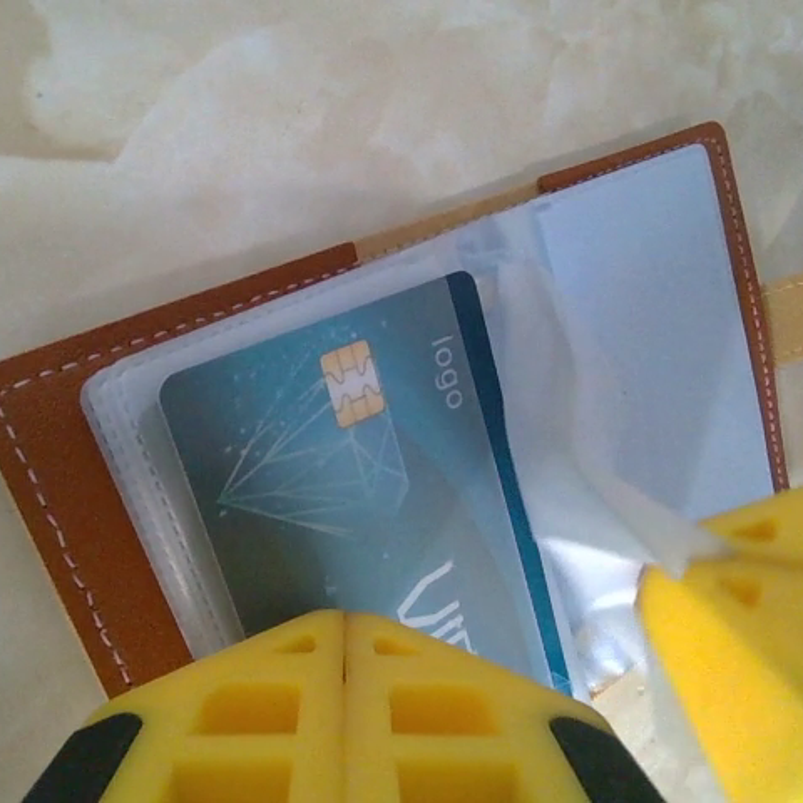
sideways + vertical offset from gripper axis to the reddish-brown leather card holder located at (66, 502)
left: 3.6 cm / up: 2.3 cm
